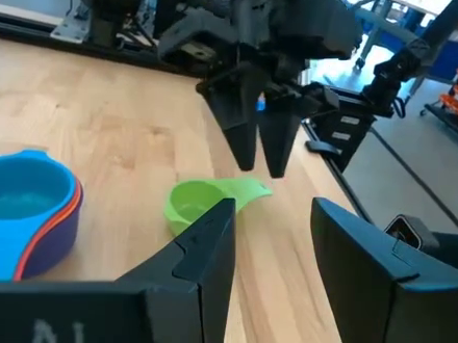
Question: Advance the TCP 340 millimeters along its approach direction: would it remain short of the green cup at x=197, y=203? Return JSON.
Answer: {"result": false}

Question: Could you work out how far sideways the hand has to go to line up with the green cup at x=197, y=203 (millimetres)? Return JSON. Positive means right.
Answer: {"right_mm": -56}

